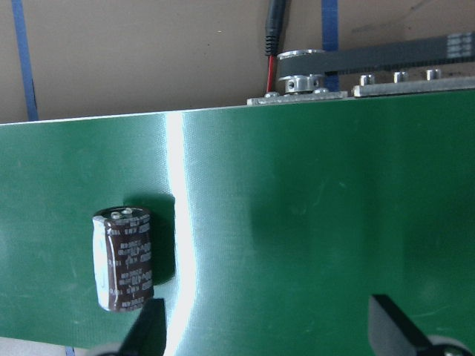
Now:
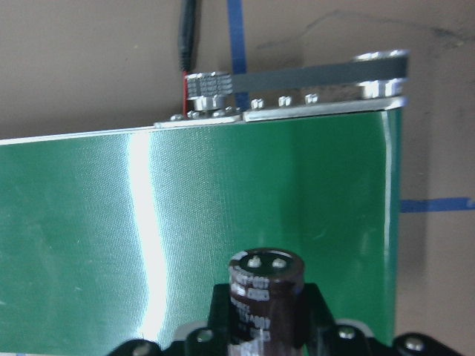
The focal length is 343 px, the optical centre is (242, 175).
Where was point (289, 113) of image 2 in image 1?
[410, 88]
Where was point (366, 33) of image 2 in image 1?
out of view
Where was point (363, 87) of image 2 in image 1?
out of view
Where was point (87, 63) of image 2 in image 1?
[167, 49]
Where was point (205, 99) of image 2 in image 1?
[299, 79]
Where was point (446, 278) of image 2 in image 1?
out of view
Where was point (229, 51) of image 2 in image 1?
[320, 35]
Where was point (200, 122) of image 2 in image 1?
[300, 99]
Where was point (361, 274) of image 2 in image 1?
out of view
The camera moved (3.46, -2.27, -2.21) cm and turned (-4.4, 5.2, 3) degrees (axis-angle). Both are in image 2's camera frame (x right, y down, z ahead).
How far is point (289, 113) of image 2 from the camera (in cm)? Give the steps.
In image 1: (410, 88)
Lens distortion: small
Without the rotation = (410, 88) rotated by (4.4, -5.2, -3) degrees = (371, 56)
Parallax in x = 371 - 289 = 82 px
Pixels from centre = 371 - 242 = 129 px
Depth = (focal length · move right - pixels from centre · move ahead) / parallax = (343 · 3.46 - 129 · (-2.21)) / 82 = (1186.78 - (-285.09)) / 82 = 1471.87 / 82 = 17.9 cm
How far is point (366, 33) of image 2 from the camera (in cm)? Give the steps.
In image 1: out of view, so can't triangulate
Depth ≈ 22.4 cm
